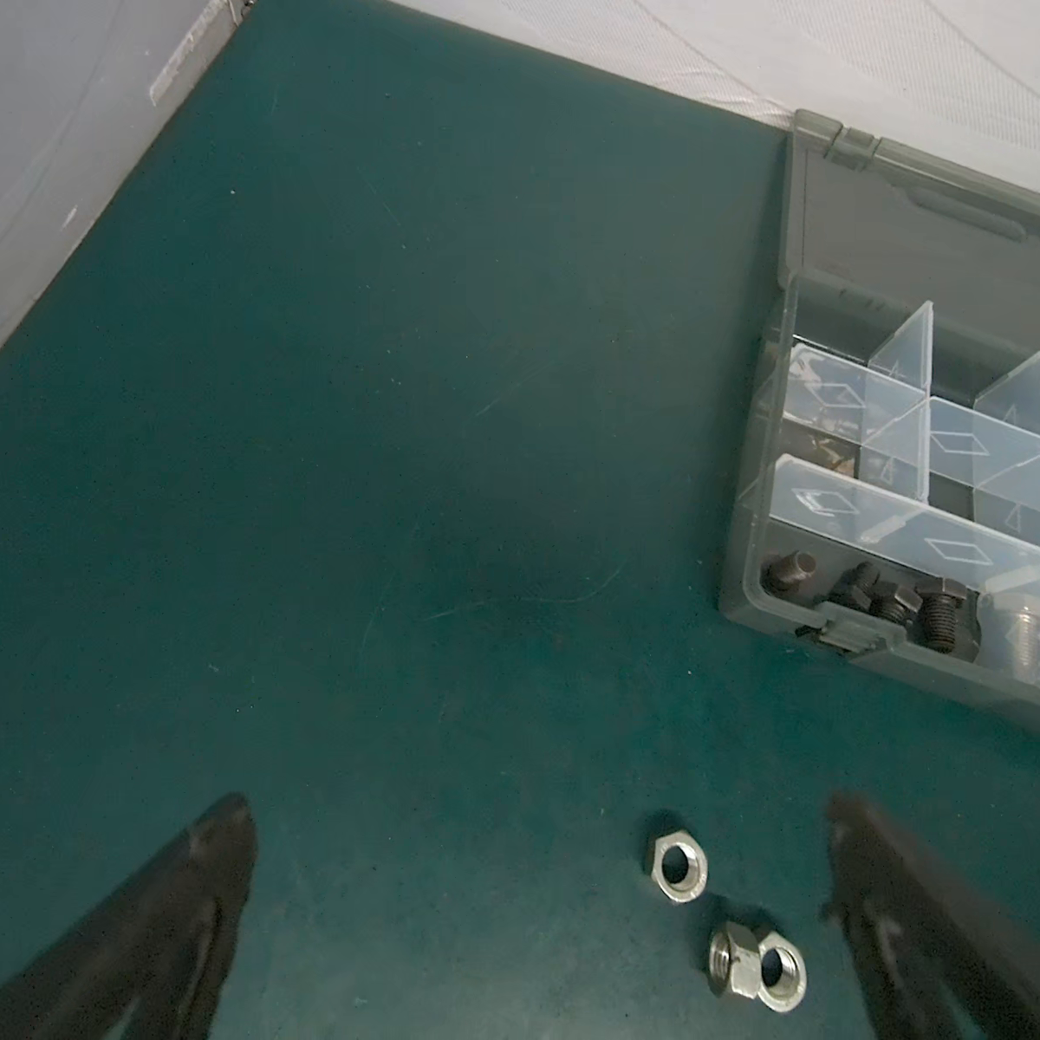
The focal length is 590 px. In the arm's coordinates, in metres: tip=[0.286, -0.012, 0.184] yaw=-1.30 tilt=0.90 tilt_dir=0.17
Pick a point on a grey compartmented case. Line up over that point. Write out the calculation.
Grey compartmented case: pixel (997, 435)
Spot straight below the gripper: (478, 807)
Gap right in the picture: about 0.265 m
Gap up in the picture: about 0.164 m
Picture right, in the arm's axes = (cos(yaw), sin(yaw)) = (cos(-1.30), sin(-1.30)) = (0.267, -0.964)
Picture up, in the arm's axes = (-sin(yaw), cos(yaw)) = (0.964, 0.267)
Move = gap right * picture right + gap up * picture up = 0.265 * (0.267, -0.964) + 0.164 * (0.964, 0.267) = (0.229, -0.212) m
Goal = tip + move = (0.286, -0.012) + (0.229, -0.212) = (0.515, -0.224) m
Length of the move = sqrt(0.229^2 + (-0.212)^2) = 0.312 m
Lined up already (within 0.02 m)? 0.312 >= 0.02, so no
